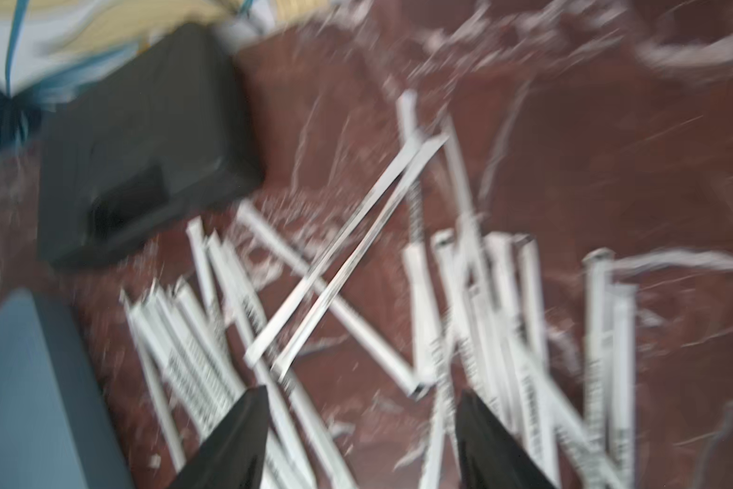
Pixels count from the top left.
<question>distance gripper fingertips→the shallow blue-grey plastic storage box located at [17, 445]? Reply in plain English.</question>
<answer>Measured from the fingertips, the shallow blue-grey plastic storage box located at [17, 445] is 43.2 centimeters away.</answer>
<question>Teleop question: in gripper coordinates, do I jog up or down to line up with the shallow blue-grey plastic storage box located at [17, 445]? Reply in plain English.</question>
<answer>In the end effector's frame, pointing straight at the shallow blue-grey plastic storage box located at [17, 445] requires the gripper to move down.</answer>
